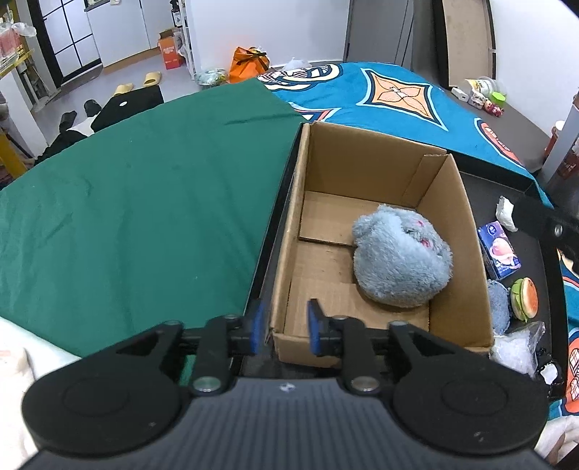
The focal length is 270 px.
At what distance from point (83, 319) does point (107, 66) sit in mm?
2597

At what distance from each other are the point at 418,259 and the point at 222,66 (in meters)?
1.460

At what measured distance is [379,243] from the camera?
0.209m

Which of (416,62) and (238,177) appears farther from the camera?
(416,62)

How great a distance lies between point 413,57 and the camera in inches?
22.43

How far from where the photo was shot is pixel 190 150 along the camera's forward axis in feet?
1.245

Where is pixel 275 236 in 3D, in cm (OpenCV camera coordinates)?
(-1.2, -0.4, 28.1)

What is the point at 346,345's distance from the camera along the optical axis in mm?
80

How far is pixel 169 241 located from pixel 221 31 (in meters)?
1.326

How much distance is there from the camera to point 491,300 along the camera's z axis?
0.227 meters

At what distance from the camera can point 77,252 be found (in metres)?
0.287

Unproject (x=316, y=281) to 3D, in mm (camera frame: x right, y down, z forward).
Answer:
(28, 37, 246)

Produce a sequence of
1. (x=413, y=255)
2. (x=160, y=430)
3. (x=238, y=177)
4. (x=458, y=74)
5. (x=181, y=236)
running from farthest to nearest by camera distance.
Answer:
(x=458, y=74), (x=238, y=177), (x=181, y=236), (x=413, y=255), (x=160, y=430)

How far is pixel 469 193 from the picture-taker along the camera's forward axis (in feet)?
1.051

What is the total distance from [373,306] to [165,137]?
40.5 cm

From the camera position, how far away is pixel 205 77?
111.8 cm

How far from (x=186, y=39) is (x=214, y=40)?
255mm

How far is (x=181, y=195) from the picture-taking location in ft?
1.087

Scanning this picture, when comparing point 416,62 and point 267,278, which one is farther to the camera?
point 416,62

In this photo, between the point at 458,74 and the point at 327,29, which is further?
the point at 327,29

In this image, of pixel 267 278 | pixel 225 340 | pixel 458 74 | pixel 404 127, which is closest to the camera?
pixel 225 340

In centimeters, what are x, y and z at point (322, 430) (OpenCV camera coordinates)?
(0.7, 3.9, 4.5)

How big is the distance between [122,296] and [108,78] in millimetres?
2419
